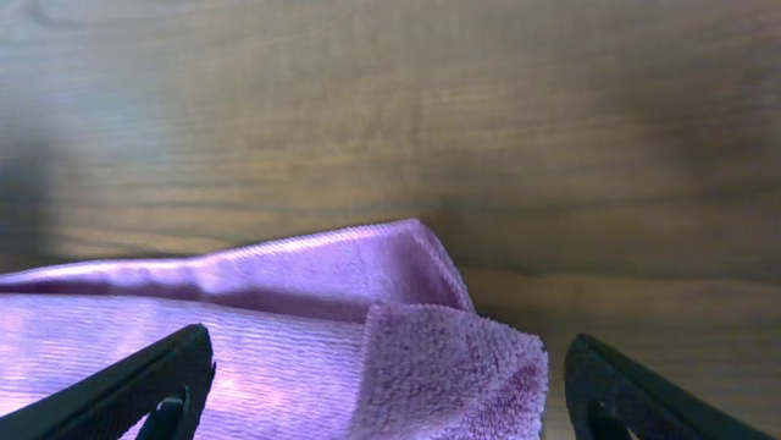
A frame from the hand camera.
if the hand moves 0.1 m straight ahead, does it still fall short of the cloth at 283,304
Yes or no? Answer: no
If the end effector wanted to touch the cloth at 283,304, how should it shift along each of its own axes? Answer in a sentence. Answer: It's 0.048 m left, 0.041 m down and 0.078 m forward.
